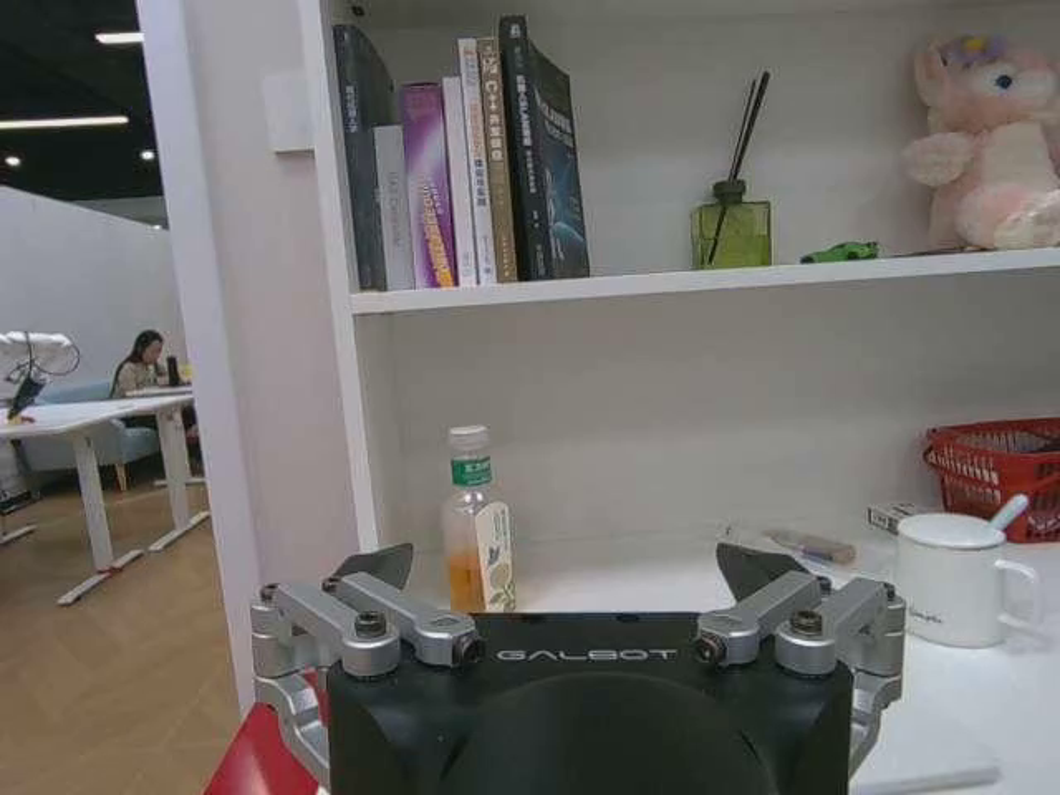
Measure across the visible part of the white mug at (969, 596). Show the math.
Actual size ≈ 11.4 cm
Opposite edges: (969, 517), (969, 646)
Apparent size = 646 − 517 = 129 px
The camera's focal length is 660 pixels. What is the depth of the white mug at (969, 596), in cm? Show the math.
Distance from the camera = focal length × actual size ÷ apparent size = 660 × 11.4 ÷ 129 = 58.3 cm
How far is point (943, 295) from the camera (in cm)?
89.1
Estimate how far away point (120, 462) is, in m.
4.316
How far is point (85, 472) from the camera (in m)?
2.650
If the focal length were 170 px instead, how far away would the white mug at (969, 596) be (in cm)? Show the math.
Distance from the camera = focal length × actual size ÷ apparent size = 170 × 11.4 ÷ 129 = 15.0 cm
